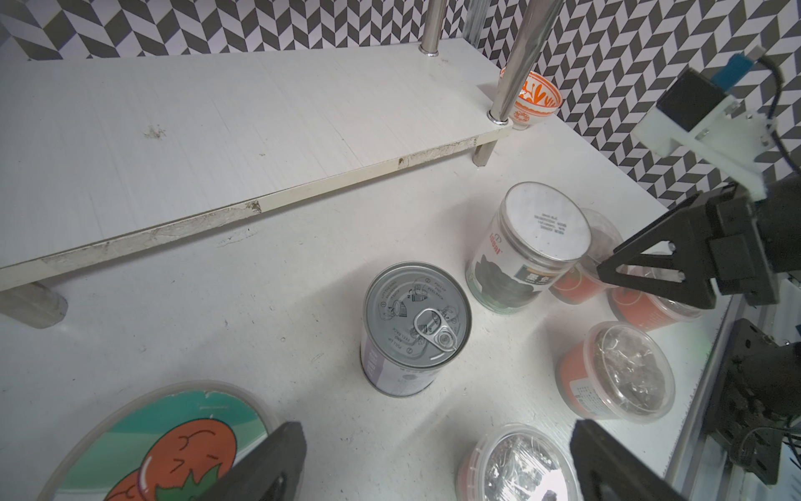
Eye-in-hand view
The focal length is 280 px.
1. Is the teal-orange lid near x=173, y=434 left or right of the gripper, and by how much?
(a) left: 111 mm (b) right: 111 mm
a
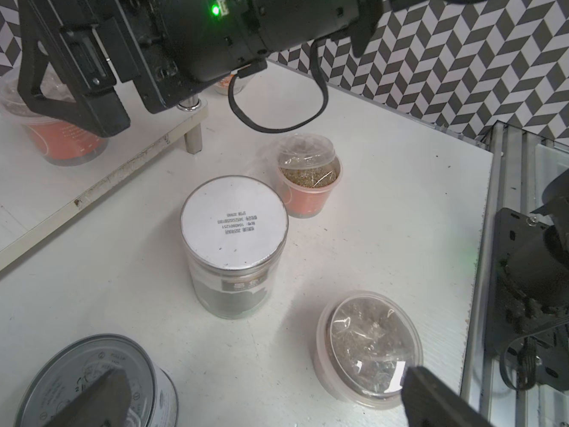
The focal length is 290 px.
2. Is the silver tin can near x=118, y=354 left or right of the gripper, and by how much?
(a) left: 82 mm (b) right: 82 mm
a
